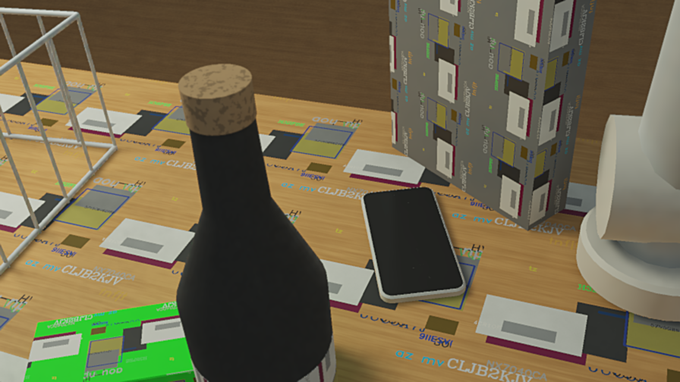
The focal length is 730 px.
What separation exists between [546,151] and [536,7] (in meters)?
0.13

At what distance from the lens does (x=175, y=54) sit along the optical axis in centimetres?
278.9

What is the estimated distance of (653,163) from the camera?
525 mm

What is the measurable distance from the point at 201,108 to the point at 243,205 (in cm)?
5.0

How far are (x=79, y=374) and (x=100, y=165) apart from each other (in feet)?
1.18

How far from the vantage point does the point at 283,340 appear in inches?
13.44

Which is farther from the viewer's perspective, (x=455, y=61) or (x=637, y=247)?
(x=455, y=61)

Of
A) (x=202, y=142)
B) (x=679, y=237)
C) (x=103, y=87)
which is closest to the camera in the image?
(x=202, y=142)

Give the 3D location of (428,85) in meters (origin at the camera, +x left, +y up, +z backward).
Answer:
(-0.085, 0.102, -0.705)

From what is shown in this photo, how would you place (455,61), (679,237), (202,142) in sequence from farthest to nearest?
(455,61), (679,237), (202,142)

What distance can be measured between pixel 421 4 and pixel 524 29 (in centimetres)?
12.0

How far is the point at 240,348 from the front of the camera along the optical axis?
0.34m

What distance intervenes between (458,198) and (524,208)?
77mm

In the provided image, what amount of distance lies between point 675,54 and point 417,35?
0.897 feet

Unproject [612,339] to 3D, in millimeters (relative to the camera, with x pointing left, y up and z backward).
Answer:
(-210, -114, -564)

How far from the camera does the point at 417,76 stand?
2.340ft

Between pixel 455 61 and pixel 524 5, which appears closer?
pixel 524 5

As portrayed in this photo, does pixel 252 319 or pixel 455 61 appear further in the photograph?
pixel 455 61

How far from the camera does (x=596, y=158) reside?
0.76 metres

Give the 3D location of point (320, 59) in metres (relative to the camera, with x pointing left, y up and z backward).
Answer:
(0.071, 0.482, -2.681)

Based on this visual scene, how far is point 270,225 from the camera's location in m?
0.33

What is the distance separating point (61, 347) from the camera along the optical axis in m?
0.51

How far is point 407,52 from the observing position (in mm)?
711
